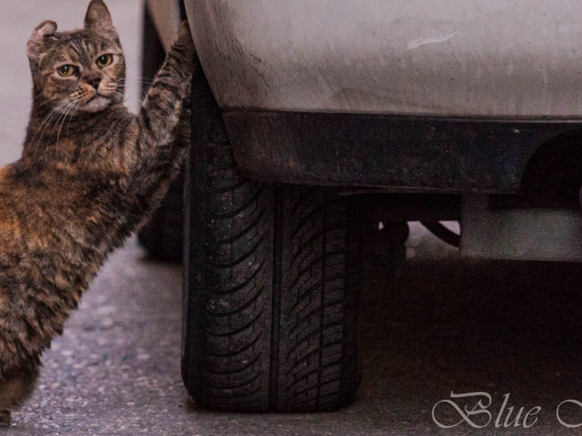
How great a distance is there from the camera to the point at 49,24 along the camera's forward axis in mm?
7660

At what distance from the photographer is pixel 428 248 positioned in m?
8.50

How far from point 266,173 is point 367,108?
34 cm

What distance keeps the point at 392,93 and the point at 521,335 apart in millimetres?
2622

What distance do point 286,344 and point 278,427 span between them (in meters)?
0.21

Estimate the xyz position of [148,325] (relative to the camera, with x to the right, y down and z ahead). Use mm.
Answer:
(-358, 271, 8987)

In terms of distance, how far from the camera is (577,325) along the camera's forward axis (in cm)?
863

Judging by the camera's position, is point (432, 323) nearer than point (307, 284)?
No

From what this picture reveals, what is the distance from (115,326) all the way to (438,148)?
10.2 feet

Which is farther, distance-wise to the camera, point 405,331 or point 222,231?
point 405,331

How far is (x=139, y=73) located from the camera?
10.9 m

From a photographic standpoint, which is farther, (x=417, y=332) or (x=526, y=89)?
(x=417, y=332)

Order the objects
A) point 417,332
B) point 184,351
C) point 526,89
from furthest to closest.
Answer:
point 417,332, point 184,351, point 526,89

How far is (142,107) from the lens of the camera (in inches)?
280

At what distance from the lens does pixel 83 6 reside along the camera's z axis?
20959 millimetres

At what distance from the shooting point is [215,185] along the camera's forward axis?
6.53 meters

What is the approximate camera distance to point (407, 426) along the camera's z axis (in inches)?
275

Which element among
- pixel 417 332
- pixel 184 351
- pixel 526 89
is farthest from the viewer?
pixel 417 332

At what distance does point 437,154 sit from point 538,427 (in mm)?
1166

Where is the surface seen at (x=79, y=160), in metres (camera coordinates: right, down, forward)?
(-0.43, -0.12, 7.31)

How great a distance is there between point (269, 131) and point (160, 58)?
3.50 meters

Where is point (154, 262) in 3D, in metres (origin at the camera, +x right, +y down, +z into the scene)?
(-0.40, 0.13, 10.50)

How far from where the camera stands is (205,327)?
22.0 ft
